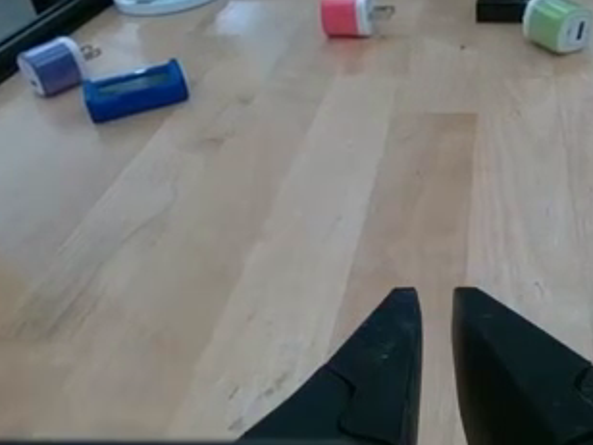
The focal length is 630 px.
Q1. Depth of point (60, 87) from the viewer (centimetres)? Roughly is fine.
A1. 45 centimetres

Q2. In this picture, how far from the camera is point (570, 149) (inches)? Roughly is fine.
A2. 12 inches

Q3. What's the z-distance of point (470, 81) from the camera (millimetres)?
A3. 376 millimetres

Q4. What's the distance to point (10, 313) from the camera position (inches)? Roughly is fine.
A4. 11 inches

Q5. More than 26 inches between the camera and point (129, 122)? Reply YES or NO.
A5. NO

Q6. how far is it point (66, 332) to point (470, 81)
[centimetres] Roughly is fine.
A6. 26 centimetres

